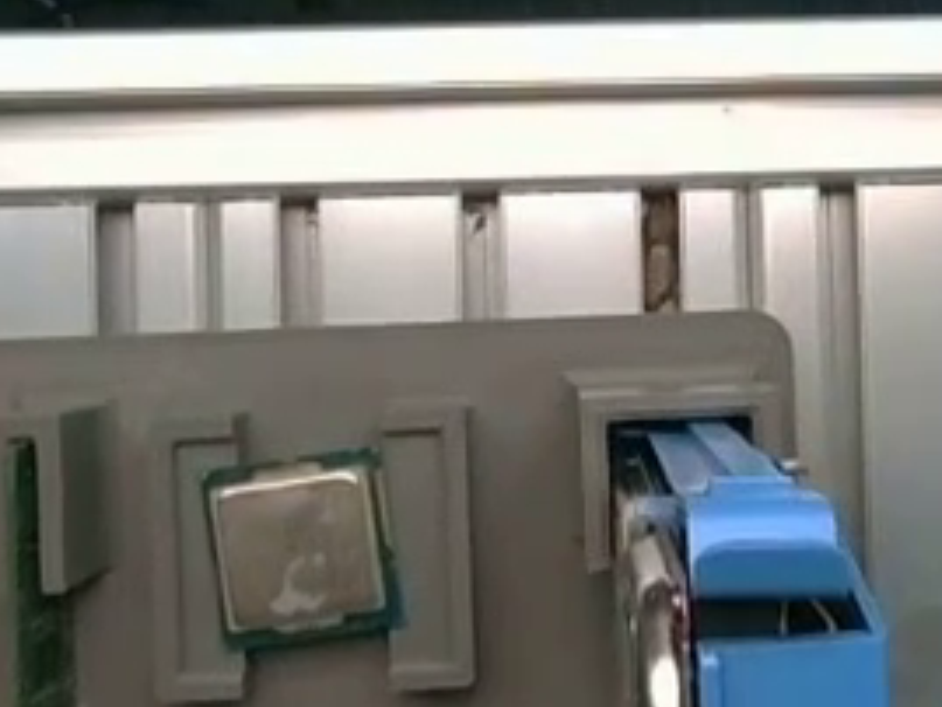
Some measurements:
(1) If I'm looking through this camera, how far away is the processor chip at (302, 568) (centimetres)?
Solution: 28.3
